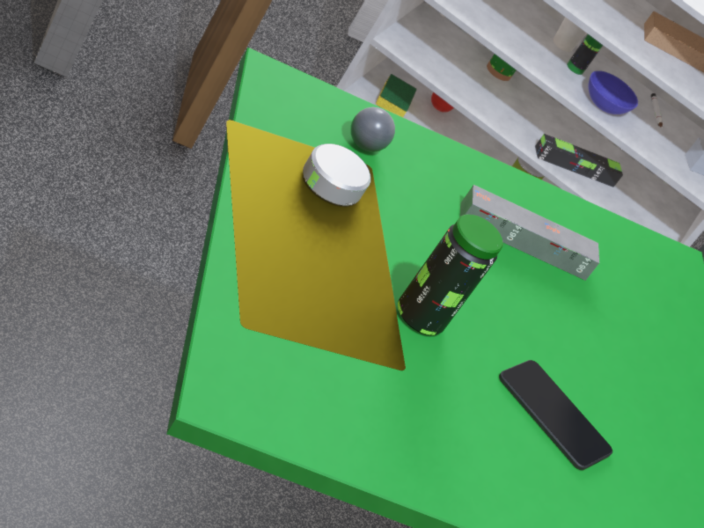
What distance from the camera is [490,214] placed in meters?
2.139

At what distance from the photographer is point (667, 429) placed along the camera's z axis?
80.47 inches

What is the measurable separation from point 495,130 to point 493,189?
129.6 cm

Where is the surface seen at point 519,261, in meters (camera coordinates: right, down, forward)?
(0.227, -0.003, 2.155)

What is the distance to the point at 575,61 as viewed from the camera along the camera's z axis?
11.510ft

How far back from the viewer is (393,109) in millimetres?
3690

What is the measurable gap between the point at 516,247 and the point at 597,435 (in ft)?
1.077

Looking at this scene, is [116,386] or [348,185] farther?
[116,386]

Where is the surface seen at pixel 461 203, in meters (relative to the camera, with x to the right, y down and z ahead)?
(0.150, -0.083, 2.181)

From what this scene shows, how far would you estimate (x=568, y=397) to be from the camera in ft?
6.492

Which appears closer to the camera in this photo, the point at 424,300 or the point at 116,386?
the point at 424,300

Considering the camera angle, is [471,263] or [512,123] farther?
[512,123]

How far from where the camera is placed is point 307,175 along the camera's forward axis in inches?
80.46

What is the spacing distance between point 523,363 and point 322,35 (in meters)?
2.317

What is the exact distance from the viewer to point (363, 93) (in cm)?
370.4

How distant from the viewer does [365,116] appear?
2132mm

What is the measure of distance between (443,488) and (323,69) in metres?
2.410

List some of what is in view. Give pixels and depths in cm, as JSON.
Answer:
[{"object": "ball", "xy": [372, 129], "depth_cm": 212.6}, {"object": "can", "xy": [336, 174], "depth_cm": 203.3}]
